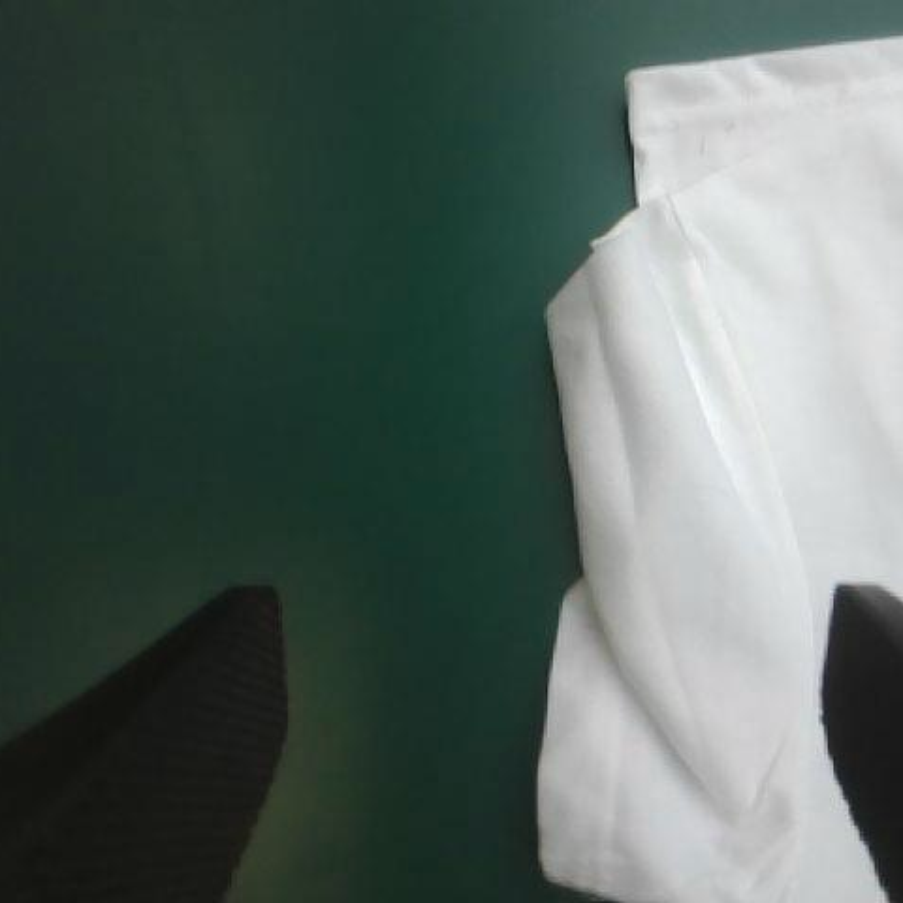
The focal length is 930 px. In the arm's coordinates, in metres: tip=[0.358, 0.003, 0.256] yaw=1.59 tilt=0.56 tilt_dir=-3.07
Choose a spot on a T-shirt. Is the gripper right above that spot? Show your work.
T-shirt: pixel (896, 377)
Spot straight below the gripper: (580, 615)
Error right in the picture: about 0.110 m
Error up in the picture: about 0.076 m
Picture right, in the arm's axes = (cos(yaw), sin(yaw)) = (cos(1.59), sin(1.59)) = (-0.019, 1.000)
Picture up, in the arm's axes = (-sin(yaw), cos(yaw)) = (-1.000, -0.019)
Move = error right * picture right + error up * picture up = 0.110 * (-0.019, 1.000) + 0.076 * (-1.000, -0.019) = (-0.078, 0.109) m
New position = tip + move = (0.358, 0.003) + (-0.078, 0.109) = (0.280, 0.112) m
Distance to move = sqrt((-0.078)^2 + 0.109^2) = 0.134 m
Lined up (within 0.02 m)? 0.134 >= 0.02, so no
